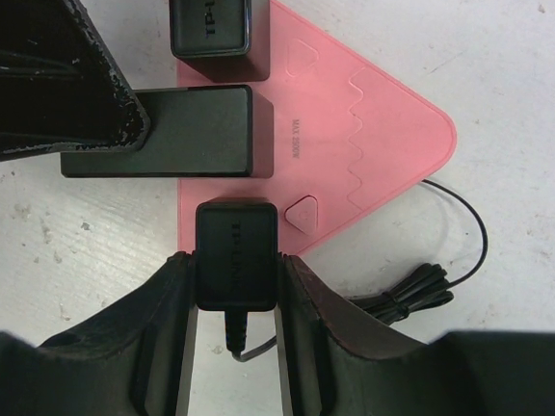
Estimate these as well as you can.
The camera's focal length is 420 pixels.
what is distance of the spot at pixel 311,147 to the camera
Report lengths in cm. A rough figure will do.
18
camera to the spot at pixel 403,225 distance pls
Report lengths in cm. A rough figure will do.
22
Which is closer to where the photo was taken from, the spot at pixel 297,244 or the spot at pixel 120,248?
spot at pixel 297,244
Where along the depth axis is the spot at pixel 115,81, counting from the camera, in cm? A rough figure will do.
11
